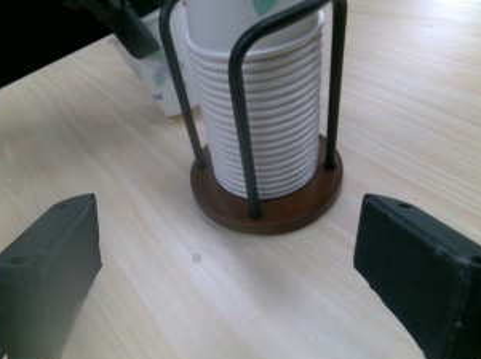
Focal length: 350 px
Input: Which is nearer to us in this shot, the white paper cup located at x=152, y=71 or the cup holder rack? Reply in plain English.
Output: Measured from the camera, the closer of the white paper cup located at x=152, y=71 and the cup holder rack is the cup holder rack.
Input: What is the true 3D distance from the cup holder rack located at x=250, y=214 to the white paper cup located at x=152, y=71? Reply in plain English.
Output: The real-world distance between the cup holder rack located at x=250, y=214 and the white paper cup located at x=152, y=71 is approximately 0.148 m.
